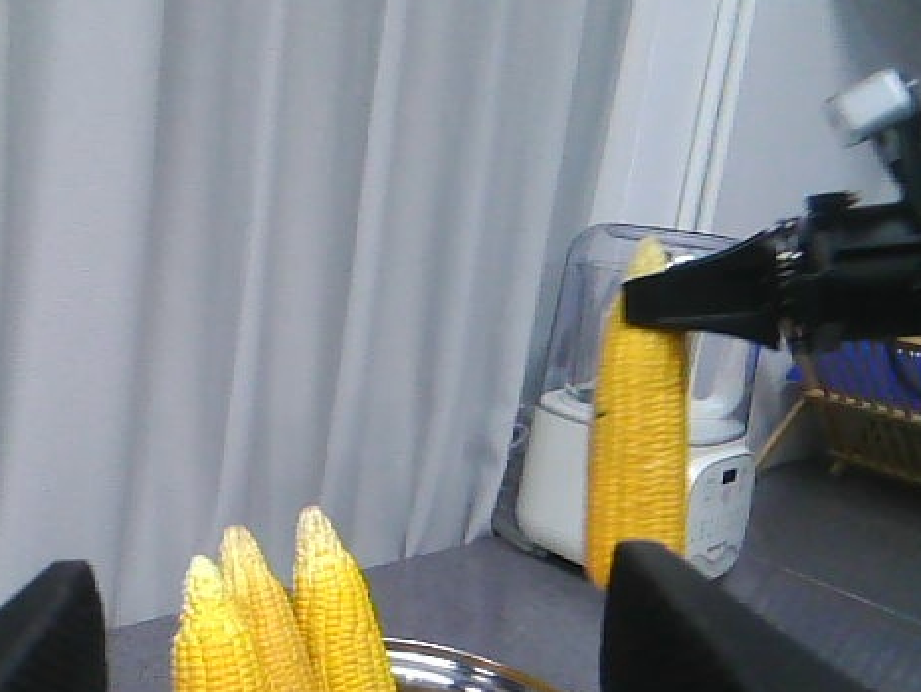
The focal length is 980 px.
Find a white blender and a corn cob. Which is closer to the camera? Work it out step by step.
White blender: at (553, 482), depth ≈ 103.0 cm
Corn cob: at (636, 496), depth ≈ 45.7 cm
Comparison: 45.7 < 103.0
Closer to the camera: corn cob
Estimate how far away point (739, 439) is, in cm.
102.4
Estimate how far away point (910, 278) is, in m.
0.424
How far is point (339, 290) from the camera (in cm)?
88.3
